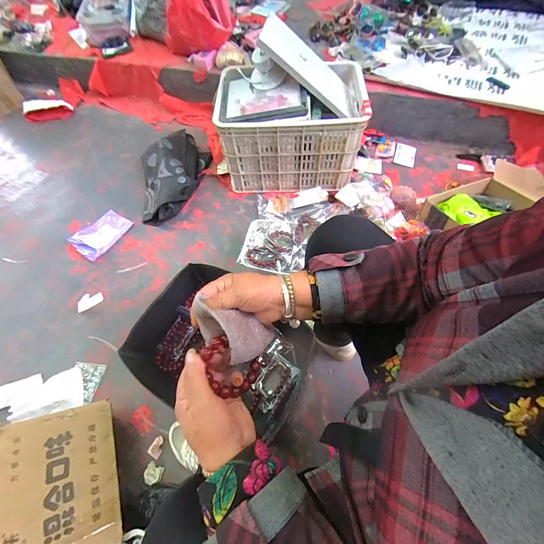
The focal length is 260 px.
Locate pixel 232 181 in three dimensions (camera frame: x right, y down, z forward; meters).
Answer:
(-0.161, -0.373, 1.074)

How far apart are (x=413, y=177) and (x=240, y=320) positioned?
3.655ft

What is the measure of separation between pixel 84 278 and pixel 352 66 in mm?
1268

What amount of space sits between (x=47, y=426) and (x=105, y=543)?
25.6 centimetres

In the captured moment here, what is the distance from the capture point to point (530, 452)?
0.140 m

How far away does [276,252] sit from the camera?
786 millimetres

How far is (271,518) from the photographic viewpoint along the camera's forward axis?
0.711 ft

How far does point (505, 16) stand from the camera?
1.284 metres

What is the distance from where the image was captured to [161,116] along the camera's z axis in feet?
4.920

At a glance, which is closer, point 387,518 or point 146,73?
point 387,518

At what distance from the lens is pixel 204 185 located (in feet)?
3.777

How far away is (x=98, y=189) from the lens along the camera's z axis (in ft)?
3.924

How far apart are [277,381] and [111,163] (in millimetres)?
1276

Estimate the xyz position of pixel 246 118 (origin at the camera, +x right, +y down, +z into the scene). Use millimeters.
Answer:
(-82, -493, 841)

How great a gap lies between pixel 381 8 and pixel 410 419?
5.926ft

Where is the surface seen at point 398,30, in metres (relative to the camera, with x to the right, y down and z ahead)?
(0.596, -1.142, 1.236)

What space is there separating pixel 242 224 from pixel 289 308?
2.462 ft

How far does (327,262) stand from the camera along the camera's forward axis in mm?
334

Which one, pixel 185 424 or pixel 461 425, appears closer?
pixel 461 425

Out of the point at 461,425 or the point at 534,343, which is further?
the point at 461,425

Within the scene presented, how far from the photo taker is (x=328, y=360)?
30.21 inches

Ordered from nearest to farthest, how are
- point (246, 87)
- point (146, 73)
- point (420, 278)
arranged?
point (420, 278) < point (246, 87) < point (146, 73)

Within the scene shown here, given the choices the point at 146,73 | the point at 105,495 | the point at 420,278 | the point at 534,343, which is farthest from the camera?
the point at 146,73
